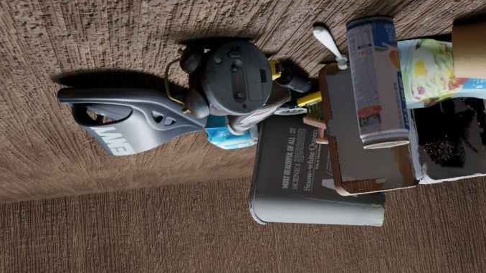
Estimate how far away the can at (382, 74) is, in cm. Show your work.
Edge pixels: (368, 17), (387, 147)
Physical size ≈ 14.0 cm
Size in pixels = √((387 - 368)² + (147 - 17)²) = 131 px
Focal length ≈ 660 px
Distance = focal length × physical size / size in pixels = 660 × 14.0 / 131 = 70.5 cm
